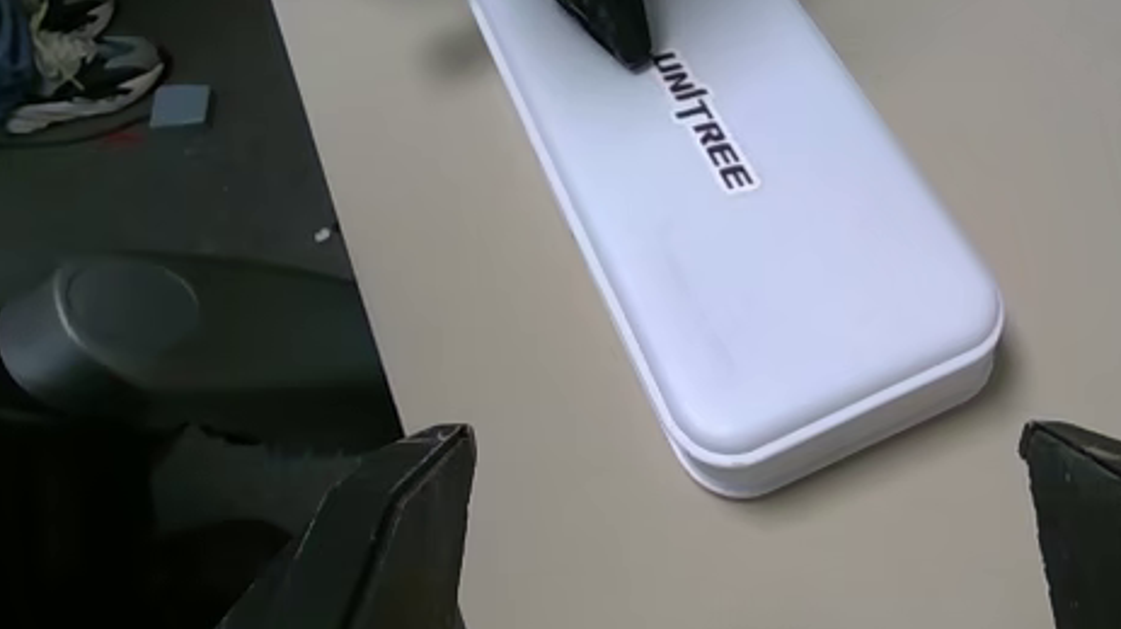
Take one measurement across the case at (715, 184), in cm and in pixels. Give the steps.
Actual span: about 8.8 cm
Edges: (580, 248), (871, 111)
Span in the image = sqrt((871 - 580)^2 + (248 - 111)^2) = 322 px
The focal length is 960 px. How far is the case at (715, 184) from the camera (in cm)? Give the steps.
Distance from the camera = focal length * actual span / span in the image = 960 * 8.8 / 322 = 26.2 cm
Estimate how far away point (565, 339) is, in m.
0.26
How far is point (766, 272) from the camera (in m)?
0.24
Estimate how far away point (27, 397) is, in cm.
42.2
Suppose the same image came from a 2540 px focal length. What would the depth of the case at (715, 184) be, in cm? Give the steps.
Distance from the camera = focal length * actual span / span in the image = 2540 * 8.8 / 322 = 69.4 cm
